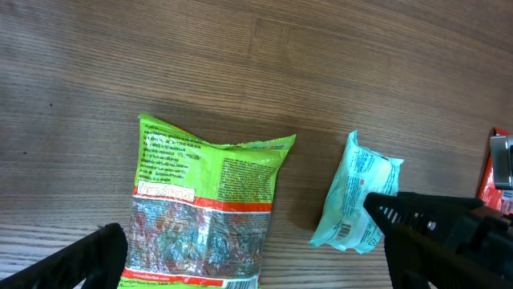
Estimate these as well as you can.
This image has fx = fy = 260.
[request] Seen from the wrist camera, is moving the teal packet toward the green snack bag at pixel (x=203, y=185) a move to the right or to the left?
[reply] left
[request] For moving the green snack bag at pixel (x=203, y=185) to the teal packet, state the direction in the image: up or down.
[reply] down
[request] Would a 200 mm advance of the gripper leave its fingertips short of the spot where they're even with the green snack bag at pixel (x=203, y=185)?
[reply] no
